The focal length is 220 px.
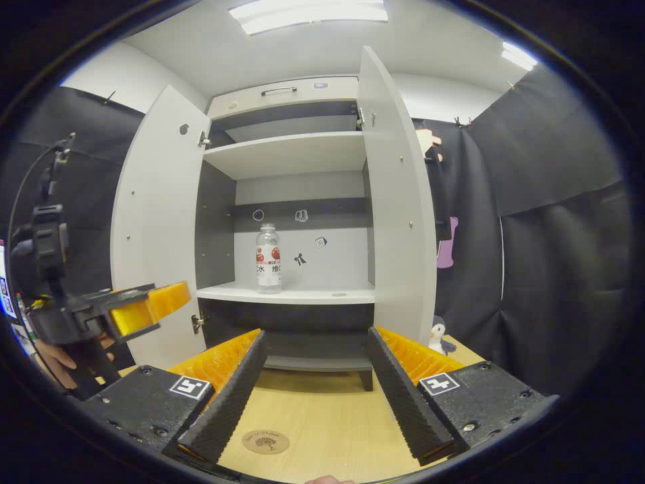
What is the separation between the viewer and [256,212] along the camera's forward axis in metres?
0.811

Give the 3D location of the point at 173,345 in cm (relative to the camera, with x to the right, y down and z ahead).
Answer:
(-36.6, 29.0, 38.3)

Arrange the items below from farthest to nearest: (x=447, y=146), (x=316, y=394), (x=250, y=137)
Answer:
1. (x=447, y=146)
2. (x=250, y=137)
3. (x=316, y=394)

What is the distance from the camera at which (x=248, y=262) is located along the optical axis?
817mm

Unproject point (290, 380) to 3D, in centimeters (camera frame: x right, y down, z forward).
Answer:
(-9.9, 52.1, 57.6)

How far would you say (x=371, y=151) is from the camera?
44.6 centimetres

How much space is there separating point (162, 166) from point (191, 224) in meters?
0.206

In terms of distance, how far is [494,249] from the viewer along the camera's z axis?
0.899 m

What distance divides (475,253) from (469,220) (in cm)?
19.5

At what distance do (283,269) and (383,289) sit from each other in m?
0.490

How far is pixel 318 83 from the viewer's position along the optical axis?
1.692 feet

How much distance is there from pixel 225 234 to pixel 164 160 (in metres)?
0.411

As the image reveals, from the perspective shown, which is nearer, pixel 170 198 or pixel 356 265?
pixel 170 198

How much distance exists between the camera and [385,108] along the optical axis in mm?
283

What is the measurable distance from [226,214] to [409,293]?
2.266 ft

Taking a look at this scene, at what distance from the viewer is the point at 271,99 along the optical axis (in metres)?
0.518

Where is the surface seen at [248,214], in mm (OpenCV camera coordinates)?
(-292, -127, 812)

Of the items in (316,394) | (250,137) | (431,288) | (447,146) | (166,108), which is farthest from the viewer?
(447,146)

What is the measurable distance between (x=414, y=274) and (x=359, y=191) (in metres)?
0.600

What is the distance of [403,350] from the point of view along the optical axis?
0.353 feet

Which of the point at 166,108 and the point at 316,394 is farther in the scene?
the point at 316,394

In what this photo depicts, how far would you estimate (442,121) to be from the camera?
3.351 feet

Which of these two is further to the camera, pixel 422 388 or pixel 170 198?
pixel 170 198
